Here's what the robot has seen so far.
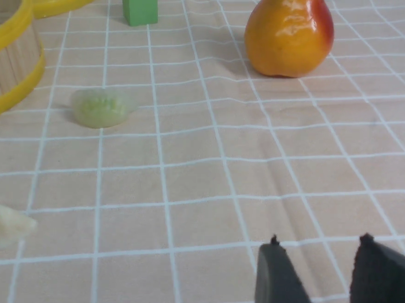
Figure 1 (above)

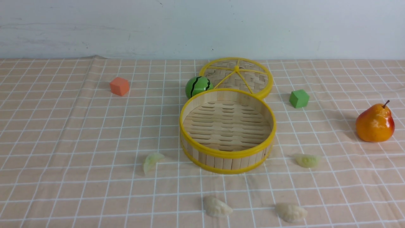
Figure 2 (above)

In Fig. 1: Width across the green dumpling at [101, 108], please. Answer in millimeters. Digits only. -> 34
